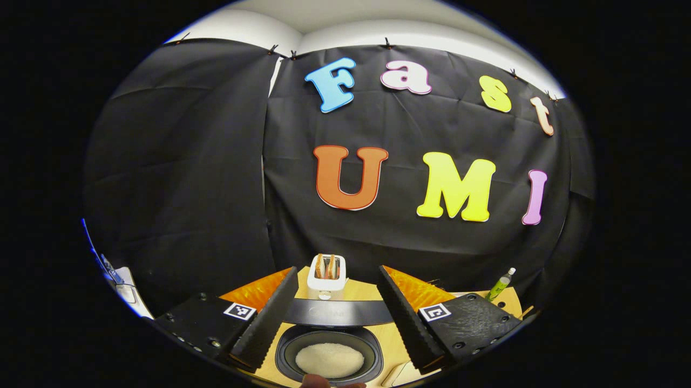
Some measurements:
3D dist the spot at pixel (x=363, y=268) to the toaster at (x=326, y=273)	10.4 in
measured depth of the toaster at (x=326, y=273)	20.2 in
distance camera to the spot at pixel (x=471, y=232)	22.3 in
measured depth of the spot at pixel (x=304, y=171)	28.7 in
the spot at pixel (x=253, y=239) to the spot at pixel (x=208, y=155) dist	19.9 in
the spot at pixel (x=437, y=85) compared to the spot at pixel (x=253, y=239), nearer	the spot at pixel (x=437, y=85)
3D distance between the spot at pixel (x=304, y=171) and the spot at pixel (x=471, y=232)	30.7 in
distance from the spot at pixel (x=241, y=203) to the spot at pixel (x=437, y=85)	41.0 in
